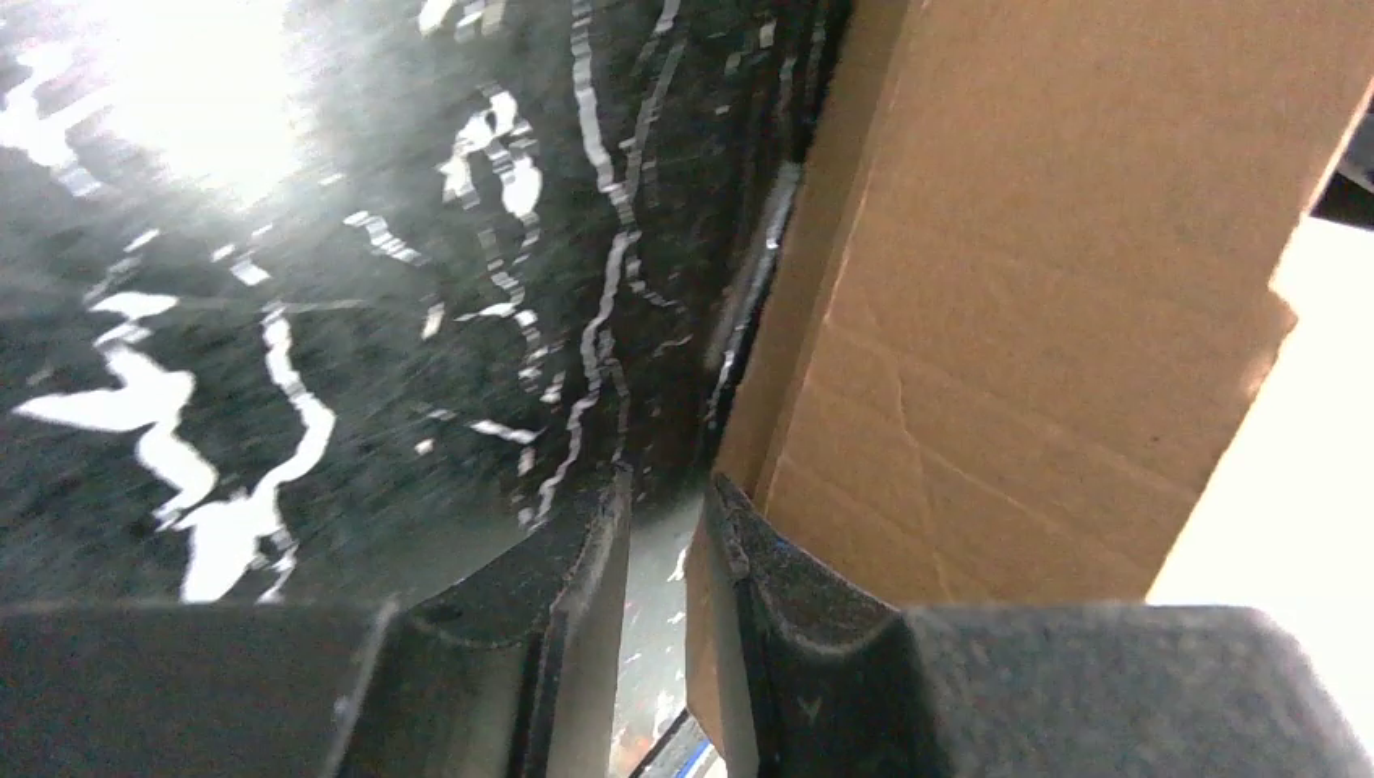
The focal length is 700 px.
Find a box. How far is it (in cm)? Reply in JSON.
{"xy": [1028, 320], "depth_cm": 12.2}
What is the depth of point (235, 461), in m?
0.087
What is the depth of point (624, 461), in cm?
17.3
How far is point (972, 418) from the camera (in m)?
0.131
